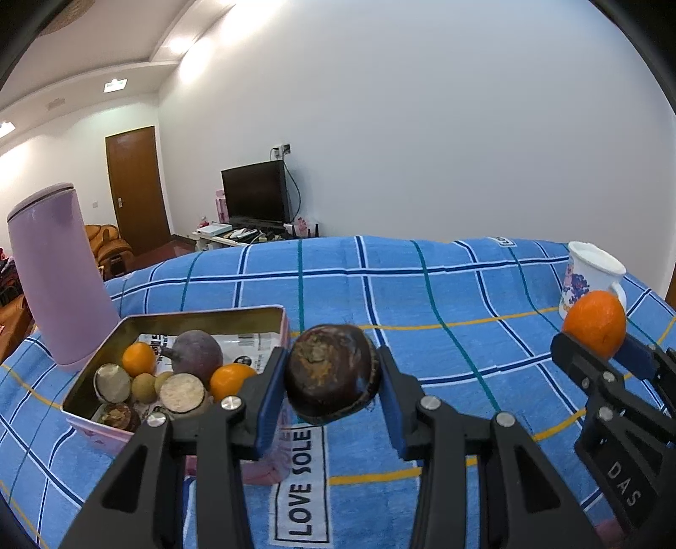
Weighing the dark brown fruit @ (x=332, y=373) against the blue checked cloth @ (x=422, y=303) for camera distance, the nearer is the dark brown fruit.
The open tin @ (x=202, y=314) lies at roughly 0.239 m from the camera.
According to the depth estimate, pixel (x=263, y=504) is 0.114 m from the camera.
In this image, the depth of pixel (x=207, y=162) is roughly 2.290 m.
